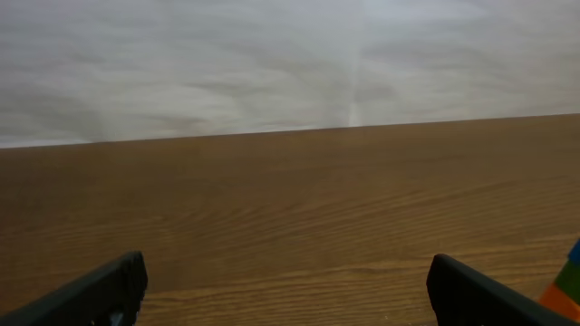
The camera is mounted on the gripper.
Q: In this photo, does the pale wall at (x=290, y=64) lie less than 30 centimeters from the point the shot was taken from? (Y/N)
A: N
Q: Using depth, how far is the pale wall at (x=290, y=64) from the orange cube at (x=558, y=301)? [cm]
A: 52.4 centimeters
Q: I want to know how far pixel (x=267, y=265) is from the camera. [cm]
A: 32.8 centimeters
